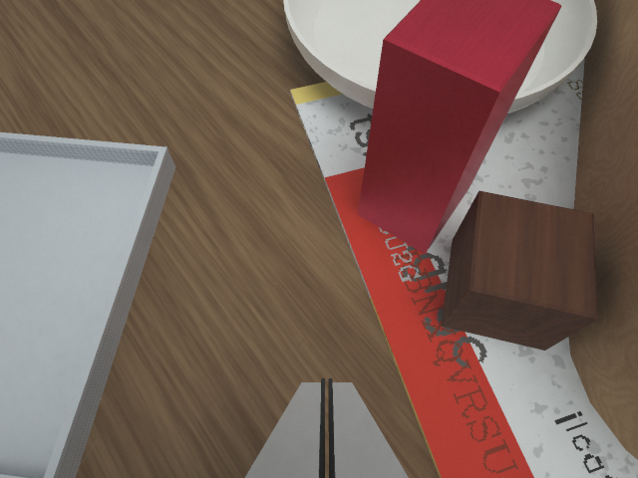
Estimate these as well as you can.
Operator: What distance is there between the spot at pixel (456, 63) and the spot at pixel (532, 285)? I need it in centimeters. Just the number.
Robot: 6
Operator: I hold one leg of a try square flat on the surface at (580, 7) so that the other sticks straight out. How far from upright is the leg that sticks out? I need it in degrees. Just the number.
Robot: 80
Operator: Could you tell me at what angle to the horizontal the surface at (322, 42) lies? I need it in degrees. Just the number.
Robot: 0
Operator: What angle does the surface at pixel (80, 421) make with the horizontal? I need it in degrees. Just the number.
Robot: 90
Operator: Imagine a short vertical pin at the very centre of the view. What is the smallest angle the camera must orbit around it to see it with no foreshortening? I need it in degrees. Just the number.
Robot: 62
